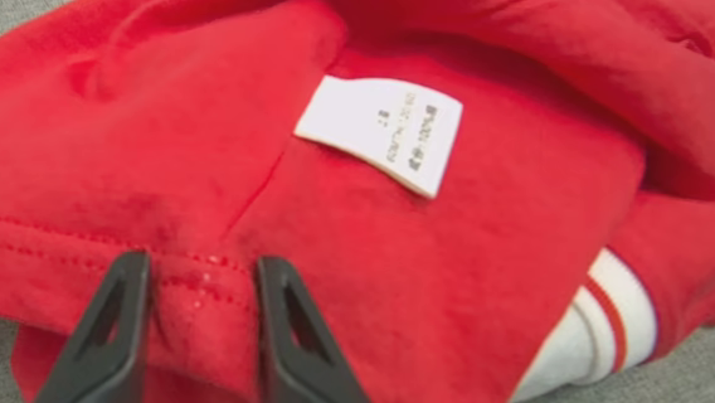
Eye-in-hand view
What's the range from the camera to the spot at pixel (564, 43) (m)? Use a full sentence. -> Relative to the camera, the spot at pixel (564, 43) sits at a depth of 0.167 meters.
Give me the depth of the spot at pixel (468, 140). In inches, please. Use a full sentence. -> The spot at pixel (468, 140) is at a depth of 6.3 inches.
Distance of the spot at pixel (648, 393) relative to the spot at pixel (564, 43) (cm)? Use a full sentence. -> The vector from the spot at pixel (564, 43) to the spot at pixel (648, 393) has a length of 9.4 centimeters.
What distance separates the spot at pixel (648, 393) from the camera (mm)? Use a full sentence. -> In camera coordinates, the spot at pixel (648, 393) has a depth of 182 millimeters.
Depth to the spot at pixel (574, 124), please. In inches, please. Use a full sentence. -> The spot at pixel (574, 124) is at a depth of 6.8 inches.
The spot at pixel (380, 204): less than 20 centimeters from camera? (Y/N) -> Y
